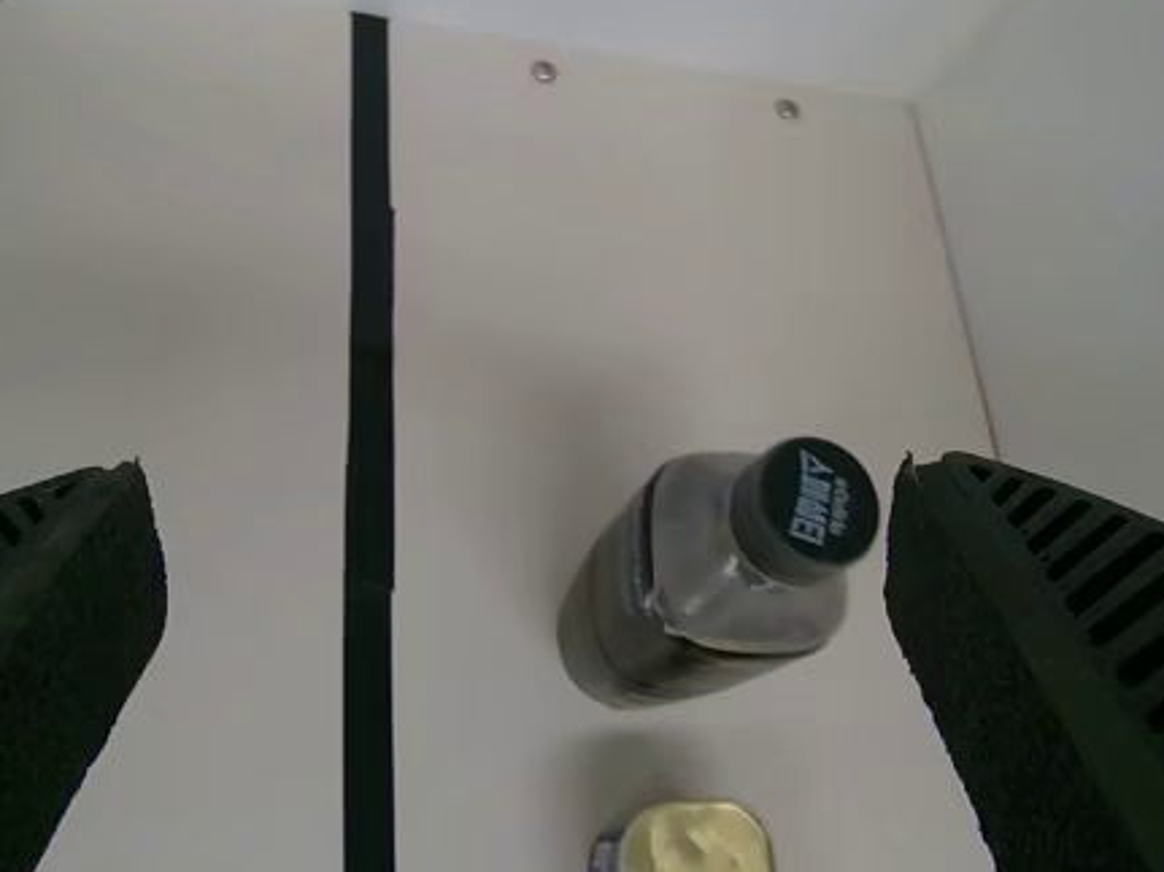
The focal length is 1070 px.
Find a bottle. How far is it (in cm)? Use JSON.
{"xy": [711, 584], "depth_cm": 31.4}
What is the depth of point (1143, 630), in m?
0.081
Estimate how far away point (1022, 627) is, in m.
0.084
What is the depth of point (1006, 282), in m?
0.541
